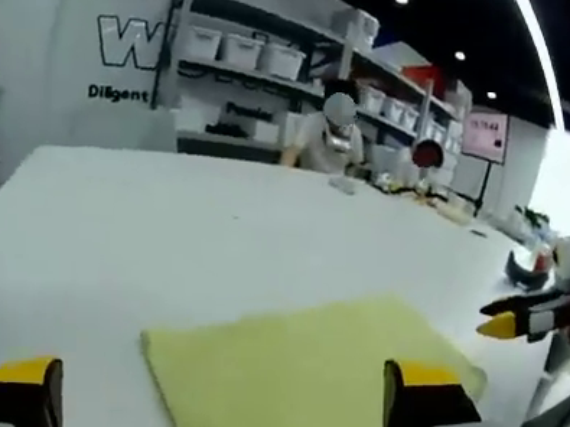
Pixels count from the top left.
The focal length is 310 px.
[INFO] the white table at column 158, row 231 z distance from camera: 0.454 meters
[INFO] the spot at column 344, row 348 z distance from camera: 0.318 meters
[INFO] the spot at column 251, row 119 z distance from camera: 2.674 meters
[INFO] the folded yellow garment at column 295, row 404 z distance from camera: 0.228 meters
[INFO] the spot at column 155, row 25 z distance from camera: 2.091 meters
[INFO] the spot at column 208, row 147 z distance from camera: 2.566 meters
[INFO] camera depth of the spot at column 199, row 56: 1.937 meters
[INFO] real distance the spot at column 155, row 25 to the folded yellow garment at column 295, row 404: 2.791 meters
